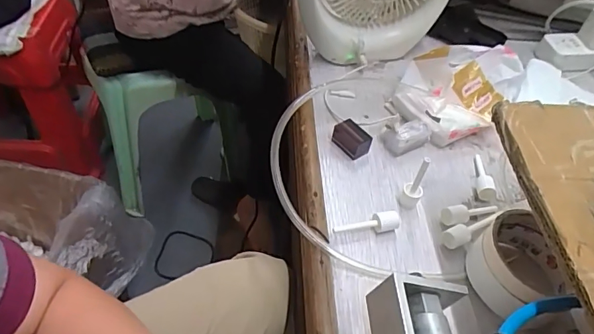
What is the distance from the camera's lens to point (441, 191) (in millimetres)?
473

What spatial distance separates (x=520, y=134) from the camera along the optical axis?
34.0 cm

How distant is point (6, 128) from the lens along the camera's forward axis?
52.03 inches

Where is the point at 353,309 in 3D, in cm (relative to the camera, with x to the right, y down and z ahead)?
(4.8, 12.0, 38.1)

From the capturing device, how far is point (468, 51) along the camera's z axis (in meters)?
0.539

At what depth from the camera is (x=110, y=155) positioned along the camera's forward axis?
1293mm

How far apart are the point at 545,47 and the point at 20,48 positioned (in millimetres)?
1025

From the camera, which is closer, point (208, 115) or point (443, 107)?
point (443, 107)

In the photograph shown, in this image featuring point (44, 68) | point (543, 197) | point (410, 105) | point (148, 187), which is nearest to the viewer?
point (543, 197)

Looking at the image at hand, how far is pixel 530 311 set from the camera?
288 millimetres

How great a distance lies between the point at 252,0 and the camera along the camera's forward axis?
113.1 cm

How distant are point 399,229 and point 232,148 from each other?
0.833m

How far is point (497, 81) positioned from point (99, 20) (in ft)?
2.907

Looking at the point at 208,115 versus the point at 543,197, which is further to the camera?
the point at 208,115

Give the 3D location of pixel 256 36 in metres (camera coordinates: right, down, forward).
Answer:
(-0.088, -0.289, 0.991)

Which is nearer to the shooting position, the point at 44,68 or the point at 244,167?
the point at 44,68

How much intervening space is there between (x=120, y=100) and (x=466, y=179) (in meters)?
0.823

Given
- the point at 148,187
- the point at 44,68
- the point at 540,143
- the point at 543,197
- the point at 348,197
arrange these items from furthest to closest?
the point at 148,187 → the point at 44,68 → the point at 348,197 → the point at 540,143 → the point at 543,197

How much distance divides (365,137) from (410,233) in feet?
0.376

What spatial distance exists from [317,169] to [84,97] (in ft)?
4.178

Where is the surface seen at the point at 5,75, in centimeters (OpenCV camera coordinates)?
(-65.8, -20.7, 101.6)

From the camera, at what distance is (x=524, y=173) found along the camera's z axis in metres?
0.318

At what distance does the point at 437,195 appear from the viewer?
0.469 m
